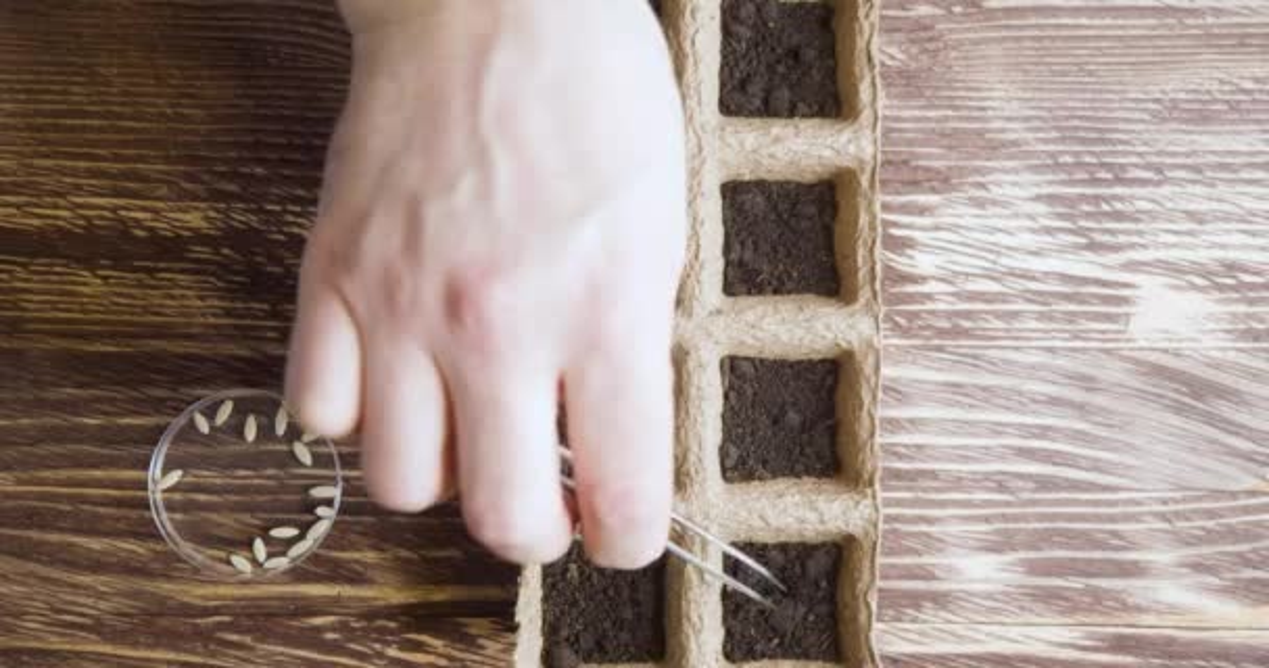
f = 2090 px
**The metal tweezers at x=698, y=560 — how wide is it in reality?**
0.9 centimetres

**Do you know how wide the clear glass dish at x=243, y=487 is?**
5.2 centimetres

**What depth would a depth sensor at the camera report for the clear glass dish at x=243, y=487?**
57.6 centimetres

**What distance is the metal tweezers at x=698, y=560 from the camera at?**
53.7 centimetres

